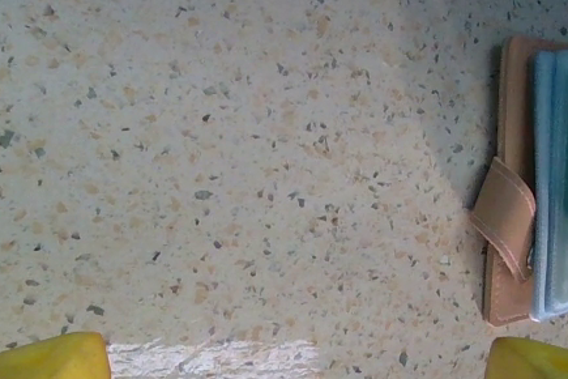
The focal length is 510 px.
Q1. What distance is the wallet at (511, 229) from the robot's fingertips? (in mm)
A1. 110

